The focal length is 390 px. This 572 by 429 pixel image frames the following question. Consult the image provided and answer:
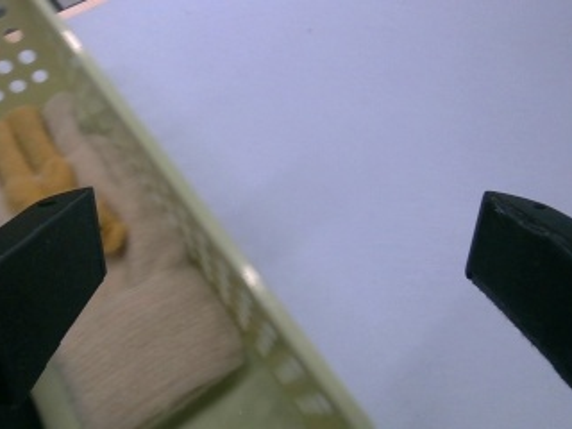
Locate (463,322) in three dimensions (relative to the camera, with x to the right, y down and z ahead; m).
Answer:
(0.097, 0.059, 0.218)

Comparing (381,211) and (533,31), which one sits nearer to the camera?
(381,211)

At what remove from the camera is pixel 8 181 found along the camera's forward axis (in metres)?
0.188

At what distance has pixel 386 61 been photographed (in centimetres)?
30.4

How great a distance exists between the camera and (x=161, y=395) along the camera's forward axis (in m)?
0.153

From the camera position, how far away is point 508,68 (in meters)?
0.311

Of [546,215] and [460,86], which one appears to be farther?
[460,86]

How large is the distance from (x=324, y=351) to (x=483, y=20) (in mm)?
307

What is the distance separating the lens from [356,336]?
0.208 m

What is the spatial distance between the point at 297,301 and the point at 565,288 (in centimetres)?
15.2

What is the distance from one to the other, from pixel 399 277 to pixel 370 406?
71 millimetres

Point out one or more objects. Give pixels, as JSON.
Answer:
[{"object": "basket", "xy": [177, 215]}]

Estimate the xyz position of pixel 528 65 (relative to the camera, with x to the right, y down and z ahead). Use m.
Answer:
(0.188, -0.117, 0.313)

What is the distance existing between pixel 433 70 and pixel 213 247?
245 mm

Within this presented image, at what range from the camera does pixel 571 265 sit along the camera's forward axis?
69 millimetres

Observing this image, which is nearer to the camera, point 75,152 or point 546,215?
point 546,215

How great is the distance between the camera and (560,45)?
327mm

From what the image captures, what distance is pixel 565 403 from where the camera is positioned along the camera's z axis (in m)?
0.205
